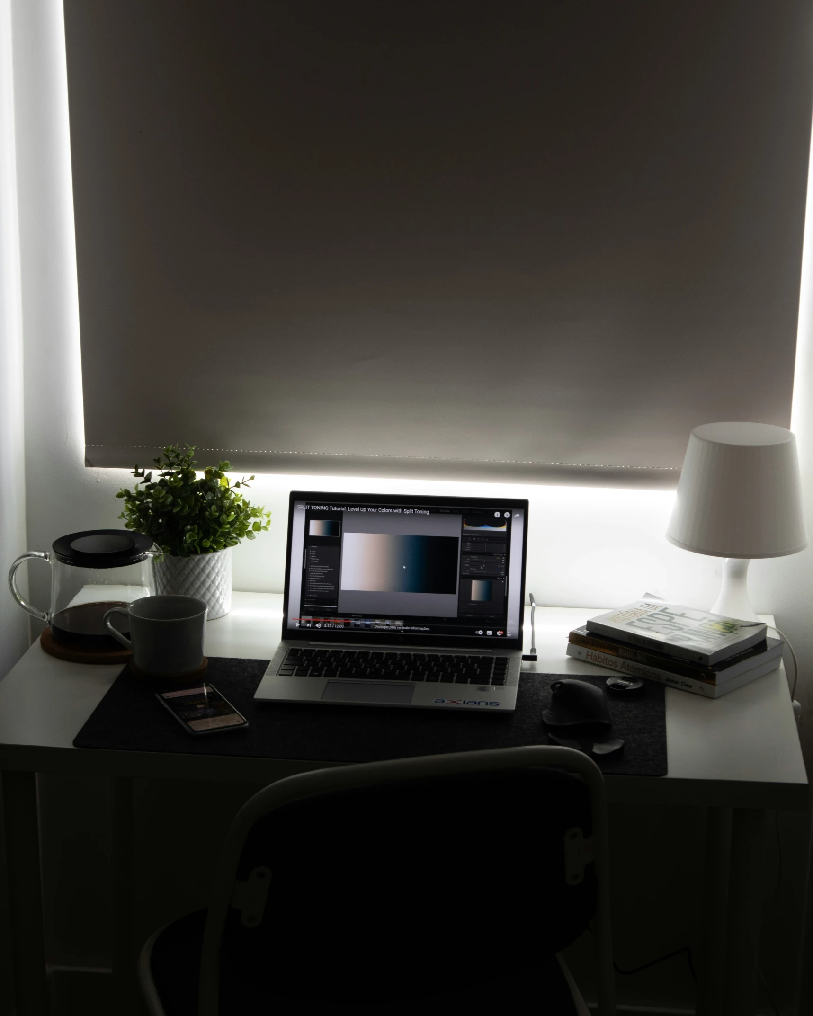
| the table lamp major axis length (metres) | 0.26 |
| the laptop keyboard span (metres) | 0.30 |
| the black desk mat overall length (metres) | 0.70 |
